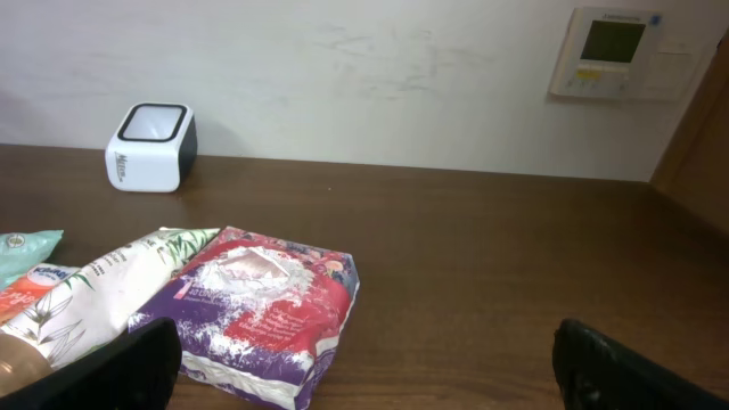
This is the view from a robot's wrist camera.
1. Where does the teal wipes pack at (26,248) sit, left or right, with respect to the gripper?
Left.
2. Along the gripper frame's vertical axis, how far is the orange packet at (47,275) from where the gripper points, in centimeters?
Down 11.2 cm.
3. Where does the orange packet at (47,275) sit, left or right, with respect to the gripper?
Left.
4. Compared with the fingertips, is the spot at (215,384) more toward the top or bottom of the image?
Bottom.
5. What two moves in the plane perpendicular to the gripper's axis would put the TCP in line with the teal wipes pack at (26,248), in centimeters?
Left 30.1 cm; down 10.2 cm.
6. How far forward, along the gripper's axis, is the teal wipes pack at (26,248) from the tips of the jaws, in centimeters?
20.7 cm.
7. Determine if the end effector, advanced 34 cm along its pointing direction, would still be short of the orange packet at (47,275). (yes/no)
No.
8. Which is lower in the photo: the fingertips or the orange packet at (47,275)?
The fingertips.
